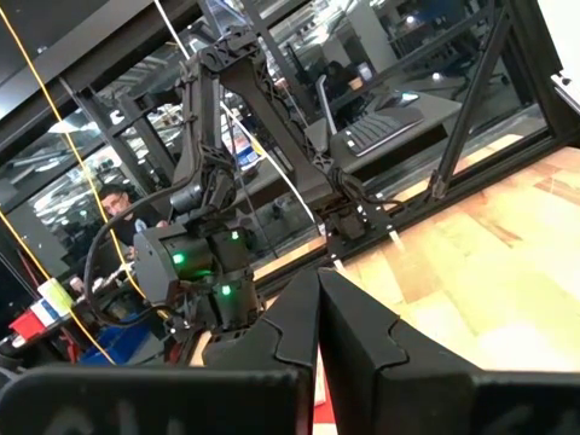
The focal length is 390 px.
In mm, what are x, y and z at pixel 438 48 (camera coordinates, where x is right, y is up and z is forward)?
(1234, 1414, 3351)

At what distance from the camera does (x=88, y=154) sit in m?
3.223

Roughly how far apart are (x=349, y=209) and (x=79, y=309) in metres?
1.880

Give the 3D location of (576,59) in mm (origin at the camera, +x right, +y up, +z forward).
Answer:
(1748, 964, 2481)

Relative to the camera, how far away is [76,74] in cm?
296.2

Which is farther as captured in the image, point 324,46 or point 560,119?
point 324,46

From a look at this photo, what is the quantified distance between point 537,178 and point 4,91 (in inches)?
136.47

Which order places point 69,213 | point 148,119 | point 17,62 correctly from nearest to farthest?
point 148,119
point 17,62
point 69,213

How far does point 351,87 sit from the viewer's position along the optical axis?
10.967 feet

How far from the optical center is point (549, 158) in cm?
62.9

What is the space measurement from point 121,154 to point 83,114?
0.437 m

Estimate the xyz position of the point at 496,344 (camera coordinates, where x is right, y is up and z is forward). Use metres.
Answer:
(0.192, -0.119, 0.374)

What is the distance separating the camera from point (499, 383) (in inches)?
1.39

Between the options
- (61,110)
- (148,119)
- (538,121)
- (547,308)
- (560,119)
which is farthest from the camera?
(61,110)

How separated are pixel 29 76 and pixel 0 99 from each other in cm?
29.1

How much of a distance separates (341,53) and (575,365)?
3.339m

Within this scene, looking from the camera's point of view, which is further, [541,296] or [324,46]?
[324,46]

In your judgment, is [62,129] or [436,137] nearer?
[436,137]

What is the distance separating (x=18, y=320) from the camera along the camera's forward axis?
2088 millimetres

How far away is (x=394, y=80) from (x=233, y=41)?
3108 millimetres

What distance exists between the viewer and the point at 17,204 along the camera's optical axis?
326.7 centimetres

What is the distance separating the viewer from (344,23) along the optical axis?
326.5 cm

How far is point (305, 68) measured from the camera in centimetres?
330.2
